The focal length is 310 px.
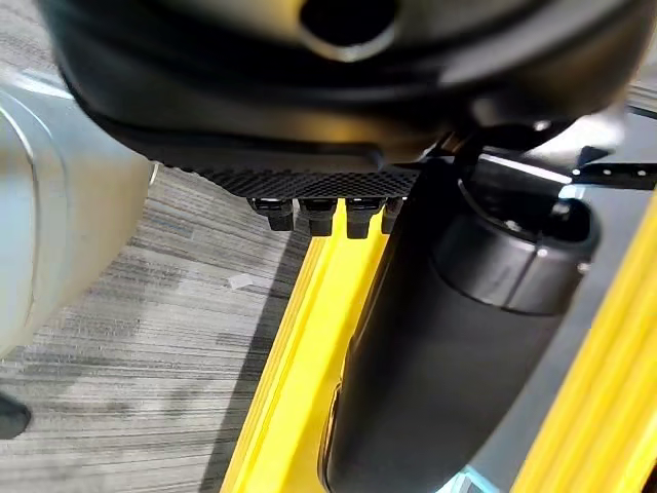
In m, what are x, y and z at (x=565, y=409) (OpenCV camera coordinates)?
(0.147, 0.101, 0.207)

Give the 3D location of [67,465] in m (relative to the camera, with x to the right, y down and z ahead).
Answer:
(-0.468, 0.352, 0.516)

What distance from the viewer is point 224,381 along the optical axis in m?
0.626

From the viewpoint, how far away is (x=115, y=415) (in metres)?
0.539

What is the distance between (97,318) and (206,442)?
33.4cm

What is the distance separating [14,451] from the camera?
470mm

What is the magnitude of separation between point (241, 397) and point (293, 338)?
0.932ft

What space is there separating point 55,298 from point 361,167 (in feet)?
0.504

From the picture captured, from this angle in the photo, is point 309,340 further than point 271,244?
No

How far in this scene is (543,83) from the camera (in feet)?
0.143

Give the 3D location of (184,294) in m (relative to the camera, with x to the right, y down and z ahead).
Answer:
(-0.283, 0.065, 0.551)

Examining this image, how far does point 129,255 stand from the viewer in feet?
1.627

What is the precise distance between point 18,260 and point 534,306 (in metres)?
0.161

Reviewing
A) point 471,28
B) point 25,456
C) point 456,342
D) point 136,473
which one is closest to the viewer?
point 471,28

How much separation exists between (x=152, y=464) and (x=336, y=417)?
716 millimetres

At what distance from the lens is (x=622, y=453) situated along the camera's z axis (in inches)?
6.99

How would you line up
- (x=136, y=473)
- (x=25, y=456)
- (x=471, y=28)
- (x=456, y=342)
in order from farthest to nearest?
(x=136, y=473) > (x=25, y=456) > (x=456, y=342) > (x=471, y=28)

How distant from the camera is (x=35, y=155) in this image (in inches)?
4.83

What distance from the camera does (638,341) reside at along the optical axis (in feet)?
0.605

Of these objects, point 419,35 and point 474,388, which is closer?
point 419,35

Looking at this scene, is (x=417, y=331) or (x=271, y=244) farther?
(x=271, y=244)

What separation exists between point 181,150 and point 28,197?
4.03 inches

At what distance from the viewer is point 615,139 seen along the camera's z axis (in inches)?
2.05
